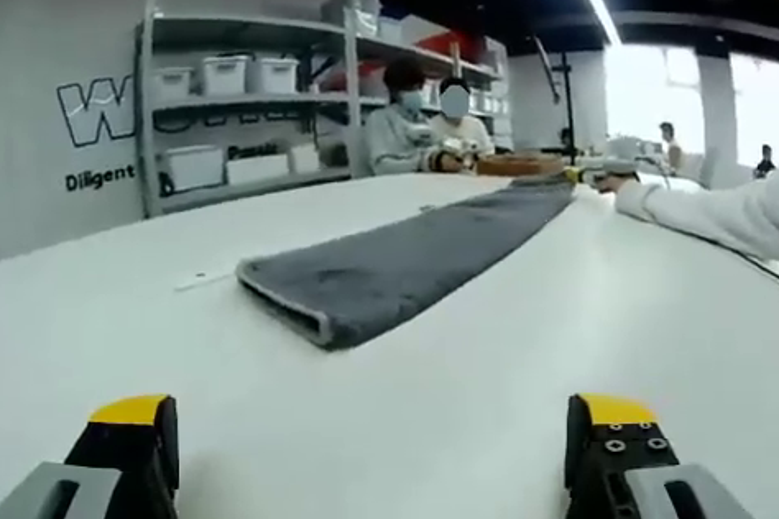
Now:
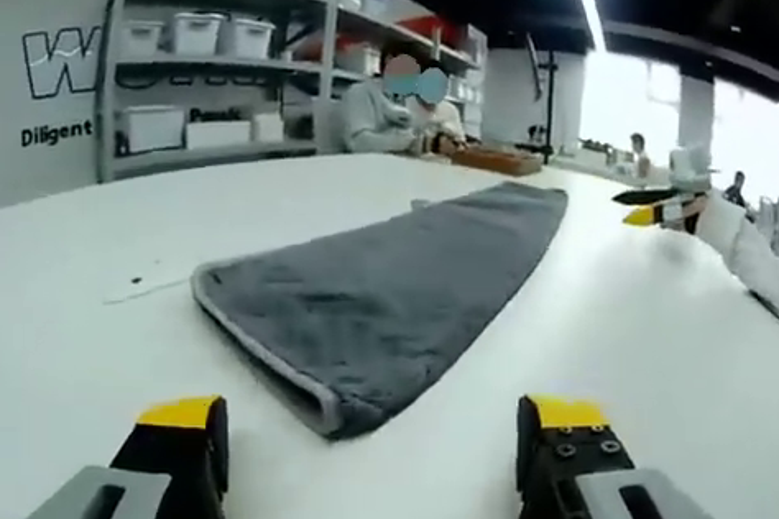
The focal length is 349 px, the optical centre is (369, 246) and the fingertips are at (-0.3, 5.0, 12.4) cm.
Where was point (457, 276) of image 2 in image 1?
[447, 254]
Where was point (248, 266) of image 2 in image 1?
[282, 259]
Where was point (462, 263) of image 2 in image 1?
[454, 245]
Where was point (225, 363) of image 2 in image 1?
[264, 319]
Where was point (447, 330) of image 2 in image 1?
[426, 286]
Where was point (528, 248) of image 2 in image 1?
[519, 232]
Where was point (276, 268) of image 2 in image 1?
[308, 255]
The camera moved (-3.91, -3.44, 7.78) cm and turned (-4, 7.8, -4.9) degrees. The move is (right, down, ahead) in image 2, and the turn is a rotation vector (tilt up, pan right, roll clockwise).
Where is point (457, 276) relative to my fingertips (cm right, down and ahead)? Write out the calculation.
In image 1: (447, 254)
Lens distortion: small
Without the rotation = (447, 254) rotated by (4, -7.8, 4.9) degrees = (398, 234)
Disparity in x = 398 - 457 = -59 px
Pixels from centre = 398 - 369 = 29 px
Depth = (focal length × move right - pixels from centre × move ahead) / disparity = (349 × (-3.91) - 29 × 7.78) / (-59) = (-1364.59 - 225.62) / (-59) = -1590.21 / (-59) = 27.0 cm
Right of the camera = (x - centre x) × depth / focal length = (457 - 369) × 27.0 / 349 = 6.8 cm
Down from the camera = (y - centre y) × depth / focal length = (276 - 246) × 27.0 / 349 = 2.3 cm
Offset = (right, down, depth) - fingertips = (6.8, 2.3, 27.0) - (-0.3, 5.0, 12.4) = (7.1, -2.7, 14.6) cm
Would the fingertips close on that exact spot? no
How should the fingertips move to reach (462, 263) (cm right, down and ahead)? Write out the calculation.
In image 1: (454, 245)
Lens distortion: small
Without the rotation = (454, 245) rotated by (4, -7.8, 4.9) degrees = (406, 226)
Disparity in x = 406 - 462 = -56 px
Pixels from centre = 406 - 369 = 37 px
Depth = (focal length × move right - pixels from centre × move ahead) / disparity = (349 × (-3.91) - 37 × 7.78) / (-56) = (-1364.59 - 287.86) / (-56) = -1652.45 / (-56) = 29.5 cm
Right of the camera ≈ 8.0 cm
Down from the camera ≈ 1.5 cm
Offset = (right, down, depth) - fingertips = (8.0, 1.5, 29.5) - (-0.3, 5.0, 12.4) = (8.3, -3.5, 17.1) cm
Would the fingertips close on that exact spot? no
